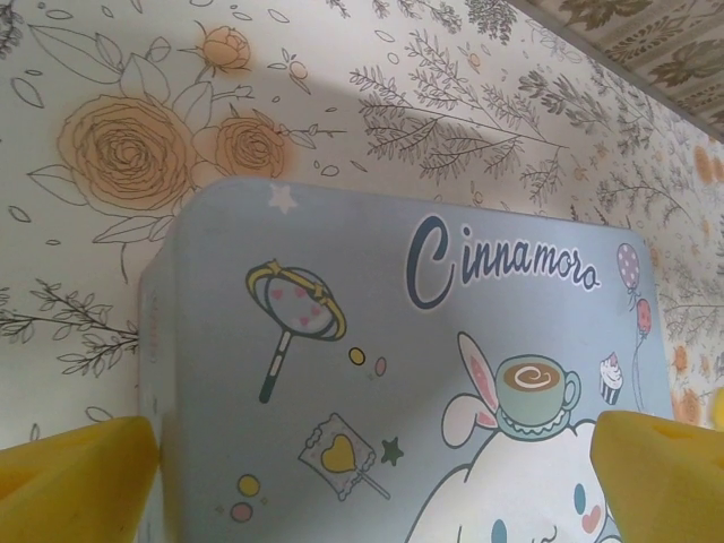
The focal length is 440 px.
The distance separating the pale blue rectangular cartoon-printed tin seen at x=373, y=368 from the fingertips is 1.4 centimetres.
